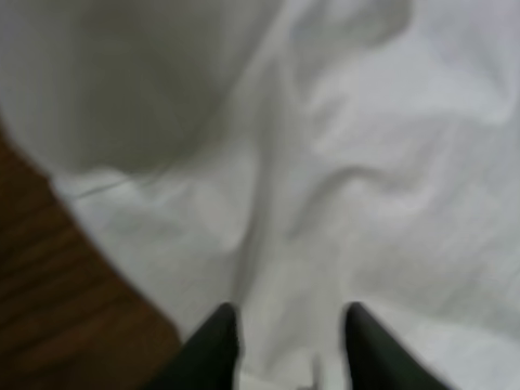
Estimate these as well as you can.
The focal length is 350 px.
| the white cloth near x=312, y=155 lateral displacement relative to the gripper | right by 1.1 cm |
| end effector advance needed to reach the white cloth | 10.1 cm |
